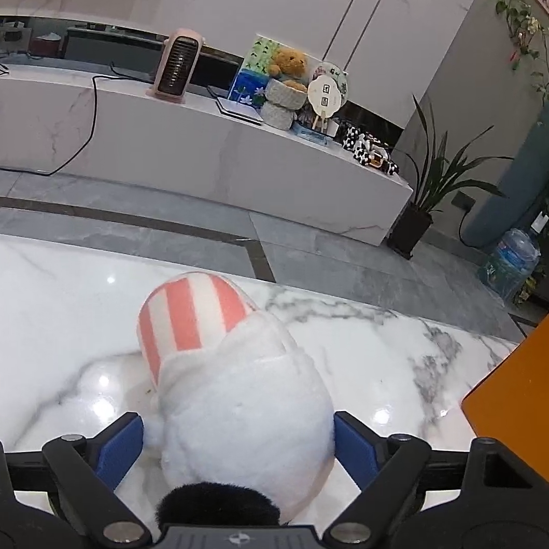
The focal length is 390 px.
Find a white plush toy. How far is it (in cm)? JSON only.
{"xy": [243, 403], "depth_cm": 12.7}
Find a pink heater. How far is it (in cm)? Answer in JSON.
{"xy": [183, 47], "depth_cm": 88.6}
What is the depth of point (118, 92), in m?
0.938
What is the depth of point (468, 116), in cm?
139.1
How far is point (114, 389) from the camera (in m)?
0.189
